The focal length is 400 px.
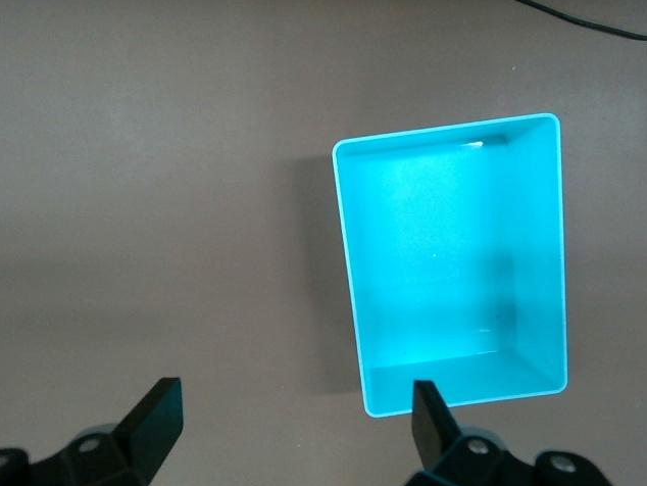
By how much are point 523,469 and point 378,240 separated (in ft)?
1.389

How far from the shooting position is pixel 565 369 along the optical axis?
42.1cm

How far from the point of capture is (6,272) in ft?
1.740

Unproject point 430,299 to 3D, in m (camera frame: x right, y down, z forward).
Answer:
(0.144, 0.077, 0.532)

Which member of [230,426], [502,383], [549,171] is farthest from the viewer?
[230,426]

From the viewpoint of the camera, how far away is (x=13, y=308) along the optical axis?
0.538 metres

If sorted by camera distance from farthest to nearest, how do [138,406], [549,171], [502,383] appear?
[502,383] > [549,171] > [138,406]

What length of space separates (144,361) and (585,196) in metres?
0.639

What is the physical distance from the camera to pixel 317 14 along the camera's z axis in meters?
0.478

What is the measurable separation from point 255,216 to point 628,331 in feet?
1.769

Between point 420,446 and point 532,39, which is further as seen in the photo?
point 532,39

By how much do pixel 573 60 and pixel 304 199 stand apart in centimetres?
37.8

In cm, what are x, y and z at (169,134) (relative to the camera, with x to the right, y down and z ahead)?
(-19.5, -13.8, 50.1)

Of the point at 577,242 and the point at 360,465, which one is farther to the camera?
the point at 360,465

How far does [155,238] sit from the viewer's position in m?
0.523

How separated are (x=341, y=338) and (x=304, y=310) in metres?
0.064

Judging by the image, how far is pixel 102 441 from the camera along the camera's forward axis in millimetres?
108

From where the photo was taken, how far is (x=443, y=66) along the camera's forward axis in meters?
0.488

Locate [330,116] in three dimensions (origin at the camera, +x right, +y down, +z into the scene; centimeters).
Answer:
(0.8, -15.9, 49.8)

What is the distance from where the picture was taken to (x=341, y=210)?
15.94 inches

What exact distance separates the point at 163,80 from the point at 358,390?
19.13 inches

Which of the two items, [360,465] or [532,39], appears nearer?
[532,39]

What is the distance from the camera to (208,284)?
20.98 inches
